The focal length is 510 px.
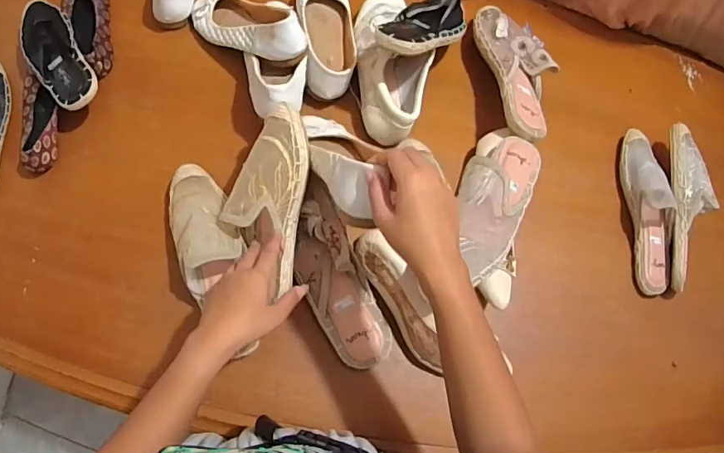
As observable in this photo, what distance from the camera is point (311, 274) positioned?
0.592 m

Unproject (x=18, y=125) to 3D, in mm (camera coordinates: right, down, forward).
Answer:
(-494, -140, 610)

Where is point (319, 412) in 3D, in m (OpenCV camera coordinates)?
(-0.040, 0.212, 0.556)

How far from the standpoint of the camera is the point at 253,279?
1.555 ft

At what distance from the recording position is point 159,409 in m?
0.388

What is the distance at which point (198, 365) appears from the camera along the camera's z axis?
0.406 metres

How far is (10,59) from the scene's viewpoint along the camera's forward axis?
2.110ft

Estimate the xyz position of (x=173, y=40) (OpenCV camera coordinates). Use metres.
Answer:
(-0.281, -0.284, 0.705)

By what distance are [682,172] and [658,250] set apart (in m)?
0.121

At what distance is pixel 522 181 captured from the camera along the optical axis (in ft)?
1.980

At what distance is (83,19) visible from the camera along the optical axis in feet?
2.144

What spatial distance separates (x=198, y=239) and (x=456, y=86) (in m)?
0.459

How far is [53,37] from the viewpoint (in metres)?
0.578

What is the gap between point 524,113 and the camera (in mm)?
640

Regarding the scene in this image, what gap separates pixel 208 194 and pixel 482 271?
1.076 ft
